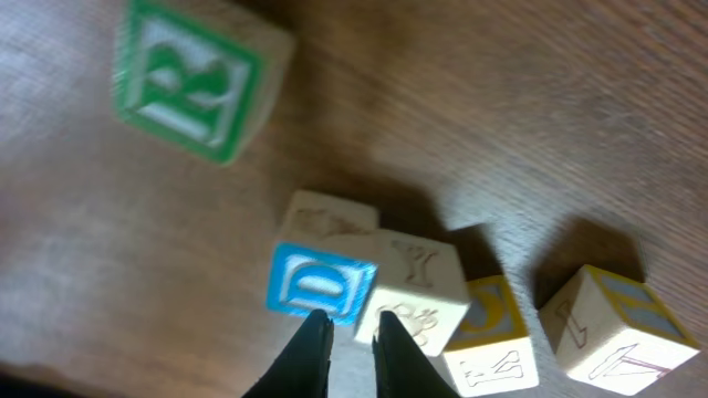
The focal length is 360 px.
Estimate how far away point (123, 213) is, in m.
0.140
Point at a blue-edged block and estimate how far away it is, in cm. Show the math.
Pixel: (321, 280)
Edge pixels: (271, 274), (366, 296)
Apparent size = sqrt((366 - 271)**2 + (296 - 274)**2) = 98 px
Physical size ~ 3.0 cm
Depth = focal length * physical size / apparent size = 360 * 3.0 / 98 = 11.0 cm
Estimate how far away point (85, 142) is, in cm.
12.4
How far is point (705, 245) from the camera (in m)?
0.129
